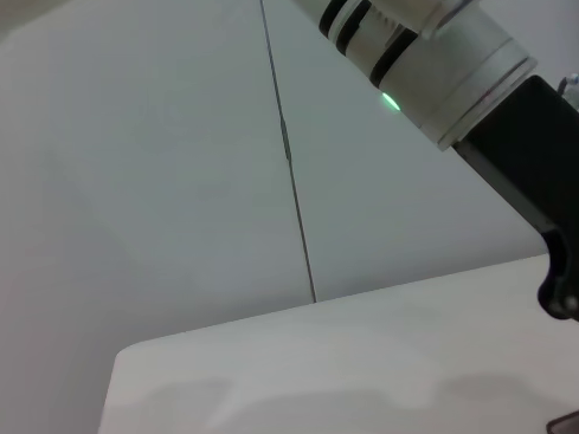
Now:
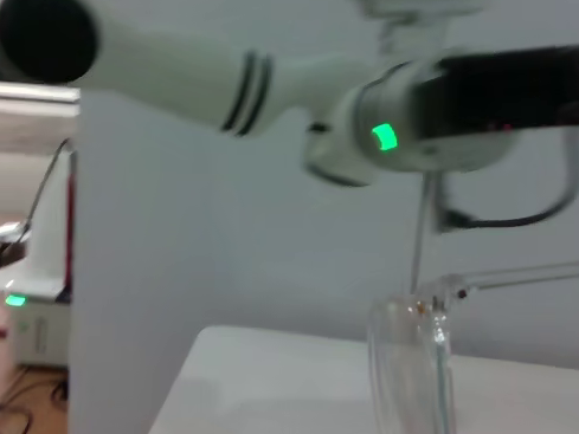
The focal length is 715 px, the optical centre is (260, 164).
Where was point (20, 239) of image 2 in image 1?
out of view
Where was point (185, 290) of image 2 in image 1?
[91, 320]
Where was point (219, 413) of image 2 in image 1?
[160, 409]
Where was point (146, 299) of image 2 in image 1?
[54, 343]
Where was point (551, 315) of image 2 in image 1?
[429, 226]
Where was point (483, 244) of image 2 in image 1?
[353, 182]
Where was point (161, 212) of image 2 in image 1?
[44, 250]
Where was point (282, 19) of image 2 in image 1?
[107, 29]
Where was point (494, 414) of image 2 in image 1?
[408, 323]
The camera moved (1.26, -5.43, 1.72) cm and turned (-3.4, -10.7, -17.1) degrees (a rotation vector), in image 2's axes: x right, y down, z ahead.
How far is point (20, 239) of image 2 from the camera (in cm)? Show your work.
Same point in image 1: out of view, so can't triangulate
Depth by eye ≈ 307.5 cm
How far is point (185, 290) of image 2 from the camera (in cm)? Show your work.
Same point in image 1: (91, 320)
Lens distortion: small
Corrected for the turn = (91, 320) rotated by (3.4, 10.7, 17.1) degrees = (196, 238)
Shift in y = 238 − 290 = -52 px
Pixels from centre = 238 − 164 = 74 px
Depth = (focal length × move down − pixels from centre × move ahead) / shift = (715 × (-5.43) − 74 × 1.72) / (-52) = (-3882.45 − 127.28) / (-52) = -4009.73 / (-52) = 77.1 cm
